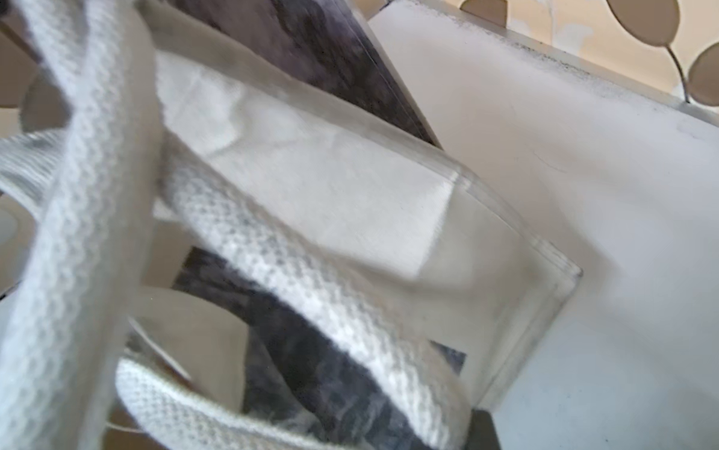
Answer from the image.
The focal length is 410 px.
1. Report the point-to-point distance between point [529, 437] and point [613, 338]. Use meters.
~0.104m
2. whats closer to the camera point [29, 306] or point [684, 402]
point [29, 306]
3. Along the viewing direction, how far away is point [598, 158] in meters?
~0.392m
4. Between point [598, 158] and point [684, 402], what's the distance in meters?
~0.233m
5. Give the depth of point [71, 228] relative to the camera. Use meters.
~0.087m
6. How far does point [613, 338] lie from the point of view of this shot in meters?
~0.307m
